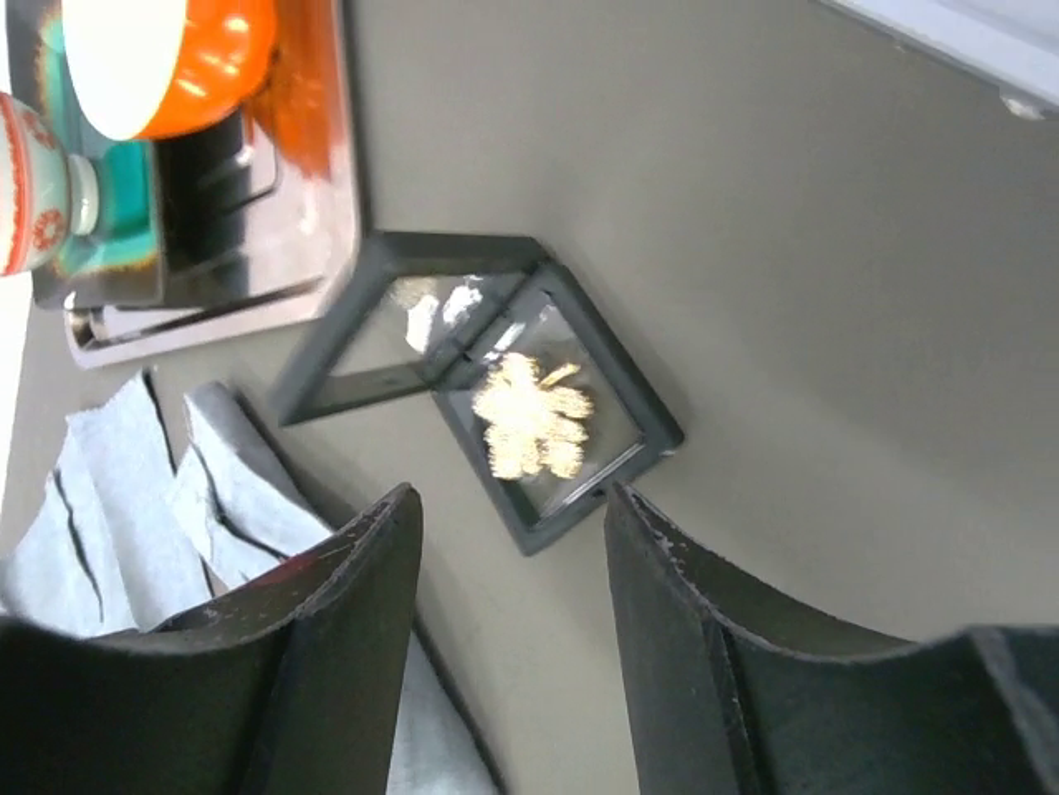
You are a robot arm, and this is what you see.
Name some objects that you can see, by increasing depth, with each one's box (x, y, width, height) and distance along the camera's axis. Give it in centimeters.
black hinged box: [273, 232, 410, 323]; 20.6 cm
gold earring: [473, 353, 121, 127]; 20.9 cm
orange bowl: [63, 0, 215, 141]; 26.1 cm
white patterned cup: [0, 93, 99, 182]; 37.5 cm
gray cloth: [0, 374, 496, 421]; 45.5 cm

